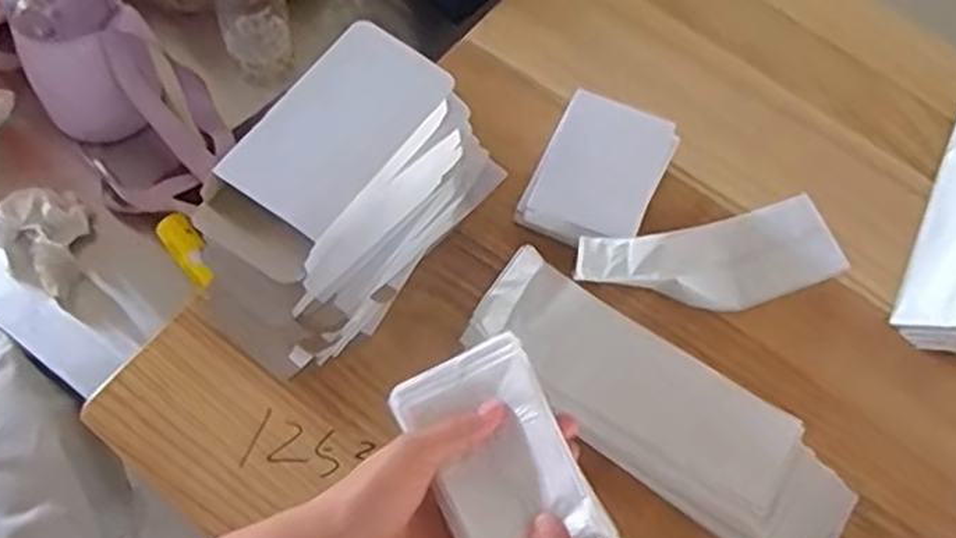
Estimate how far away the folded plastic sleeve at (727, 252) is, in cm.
64.7
